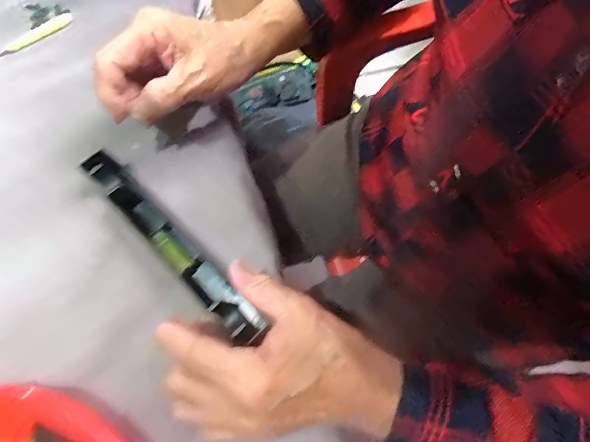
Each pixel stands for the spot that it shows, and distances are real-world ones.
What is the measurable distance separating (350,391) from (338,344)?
0.03 meters

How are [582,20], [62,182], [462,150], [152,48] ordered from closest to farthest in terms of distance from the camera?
[582,20] < [462,150] < [152,48] < [62,182]

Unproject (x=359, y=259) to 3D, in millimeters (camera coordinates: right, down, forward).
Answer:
(96, 55, 497)

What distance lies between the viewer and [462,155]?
0.22 m

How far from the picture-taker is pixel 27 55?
0.38 meters

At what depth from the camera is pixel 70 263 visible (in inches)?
11.90

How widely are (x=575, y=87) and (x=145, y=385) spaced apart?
0.31 metres

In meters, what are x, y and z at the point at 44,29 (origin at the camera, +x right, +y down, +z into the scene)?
(-0.251, -0.194, 0.383)

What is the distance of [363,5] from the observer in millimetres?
324

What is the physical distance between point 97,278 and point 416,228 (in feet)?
0.87

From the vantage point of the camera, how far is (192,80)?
0.27m

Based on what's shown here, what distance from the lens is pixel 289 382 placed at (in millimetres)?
188

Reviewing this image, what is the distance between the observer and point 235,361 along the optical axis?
0.19 metres

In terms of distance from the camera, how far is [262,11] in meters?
0.29

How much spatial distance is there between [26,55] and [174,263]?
278 millimetres

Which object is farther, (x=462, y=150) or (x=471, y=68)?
(x=462, y=150)

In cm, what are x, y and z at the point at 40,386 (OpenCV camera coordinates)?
(-17.9, 11.8, 27.0)

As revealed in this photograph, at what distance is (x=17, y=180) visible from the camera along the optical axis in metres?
0.33

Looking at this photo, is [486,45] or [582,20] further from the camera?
[486,45]

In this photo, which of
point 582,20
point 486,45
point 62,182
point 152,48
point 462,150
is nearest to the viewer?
point 582,20

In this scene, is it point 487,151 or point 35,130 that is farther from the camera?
point 35,130

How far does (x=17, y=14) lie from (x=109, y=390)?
382 mm
